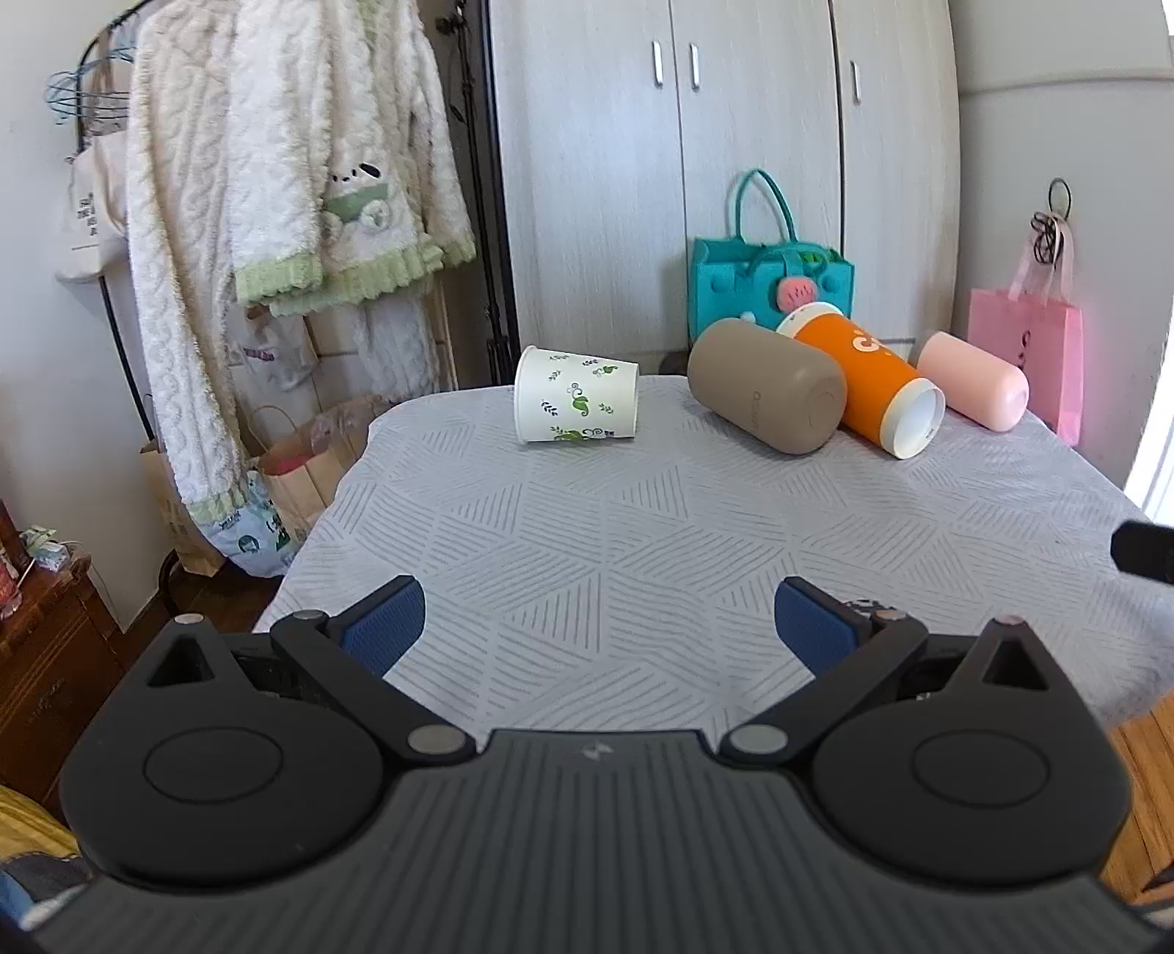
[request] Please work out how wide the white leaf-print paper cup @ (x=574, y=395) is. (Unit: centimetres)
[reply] 8.4 cm, roughly.
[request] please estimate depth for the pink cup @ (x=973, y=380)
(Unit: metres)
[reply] Close to 0.384 m.
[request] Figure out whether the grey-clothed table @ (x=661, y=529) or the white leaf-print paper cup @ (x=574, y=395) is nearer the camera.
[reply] The nearer one is the grey-clothed table.
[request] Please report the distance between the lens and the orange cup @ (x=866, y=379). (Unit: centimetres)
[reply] Close to 35.5 cm.
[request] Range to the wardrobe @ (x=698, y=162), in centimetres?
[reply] Approximately 95.2 cm.
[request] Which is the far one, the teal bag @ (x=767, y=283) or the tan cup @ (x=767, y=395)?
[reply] The teal bag is further.
